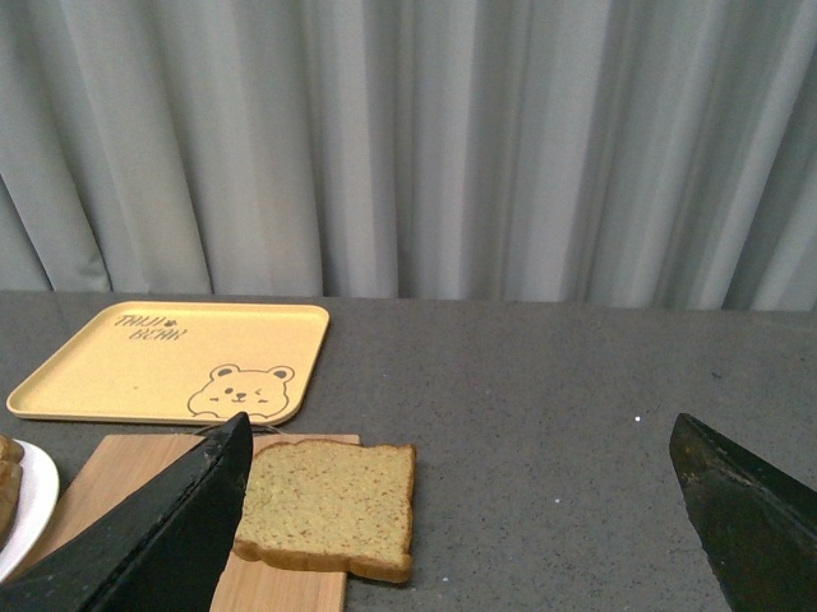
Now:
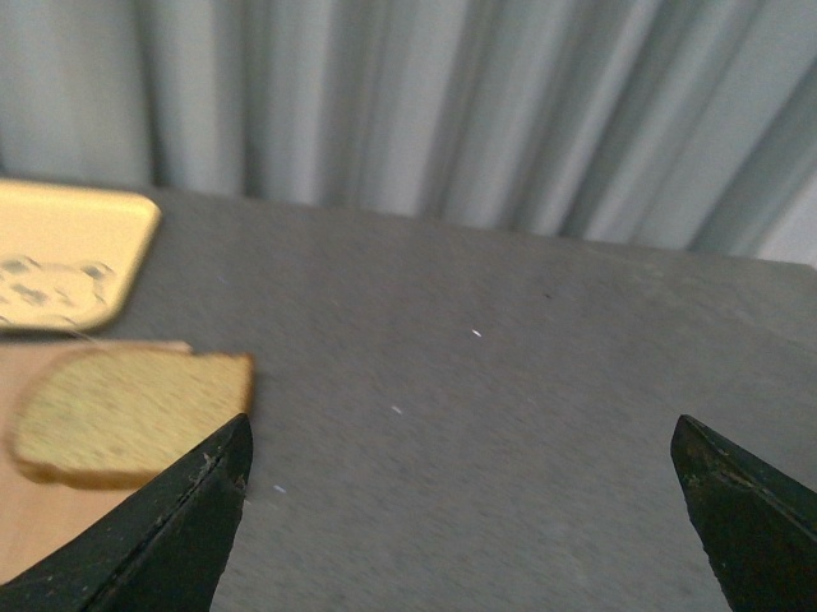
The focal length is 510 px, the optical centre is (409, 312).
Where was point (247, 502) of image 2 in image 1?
[415, 590]
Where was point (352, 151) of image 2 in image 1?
[495, 247]
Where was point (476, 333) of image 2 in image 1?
[638, 419]
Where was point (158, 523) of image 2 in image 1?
on the gripper
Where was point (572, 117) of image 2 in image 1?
[721, 188]
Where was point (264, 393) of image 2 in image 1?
[427, 482]
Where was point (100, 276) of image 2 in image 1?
[286, 377]
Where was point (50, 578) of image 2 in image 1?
on the gripper
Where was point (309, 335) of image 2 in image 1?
[465, 426]
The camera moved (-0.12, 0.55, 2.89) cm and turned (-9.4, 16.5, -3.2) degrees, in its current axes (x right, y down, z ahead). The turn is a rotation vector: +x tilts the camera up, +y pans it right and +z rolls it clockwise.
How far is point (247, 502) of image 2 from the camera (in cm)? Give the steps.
Match in image 1: (415, 590)
Lens distortion: small
Without the rotation = (415, 590) rotated by (9.4, -16.5, 3.2) degrees = (256, 494)
Parallax in x = 256 - 247 = 9 px, too small to triangulate
Estimated depth ≈ 34.5 cm
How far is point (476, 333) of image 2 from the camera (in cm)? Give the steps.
Match in image 1: (638, 419)
Lens distortion: small
Without the rotation = (638, 419) rotated by (9.4, -16.5, 3.2) degrees = (471, 336)
Parallax in x = 471 - 476 = -5 px, too small to triangulate
Estimated depth ≈ 54.0 cm
